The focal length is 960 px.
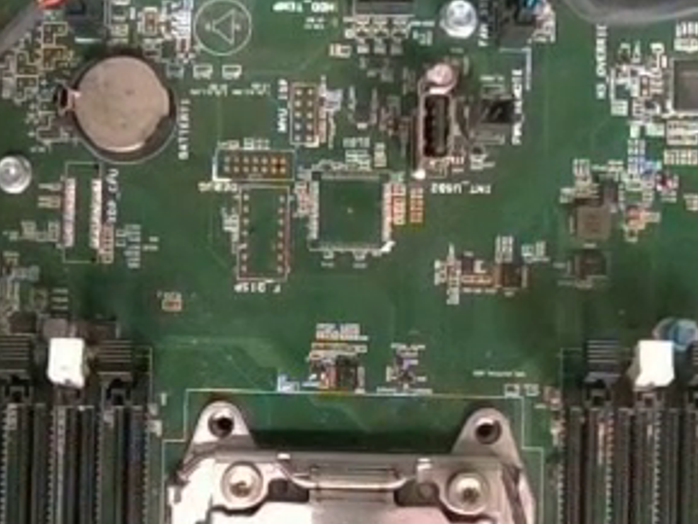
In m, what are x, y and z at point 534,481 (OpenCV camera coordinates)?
(0.039, 0.046, 0.199)

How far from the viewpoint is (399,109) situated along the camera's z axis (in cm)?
21.0

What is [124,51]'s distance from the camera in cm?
20.8

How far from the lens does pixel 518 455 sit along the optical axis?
0.656ft

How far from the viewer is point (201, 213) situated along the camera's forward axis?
0.205 m

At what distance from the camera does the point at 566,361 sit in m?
0.204

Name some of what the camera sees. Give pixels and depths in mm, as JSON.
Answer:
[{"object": "cpu cover", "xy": [349, 484], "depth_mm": 193}]

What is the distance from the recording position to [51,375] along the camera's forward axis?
18.2cm

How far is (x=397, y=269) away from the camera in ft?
0.673

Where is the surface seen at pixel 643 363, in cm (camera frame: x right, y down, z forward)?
(5.6, 2.0, 18.5)

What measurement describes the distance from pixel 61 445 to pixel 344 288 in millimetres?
68

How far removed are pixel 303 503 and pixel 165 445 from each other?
3.2 cm

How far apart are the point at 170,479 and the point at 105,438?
16 millimetres

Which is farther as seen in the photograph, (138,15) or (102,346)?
(138,15)

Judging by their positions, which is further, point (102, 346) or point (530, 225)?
point (530, 225)

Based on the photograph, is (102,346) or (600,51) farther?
(600,51)

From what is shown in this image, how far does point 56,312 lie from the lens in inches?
7.95

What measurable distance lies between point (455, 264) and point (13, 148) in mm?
98
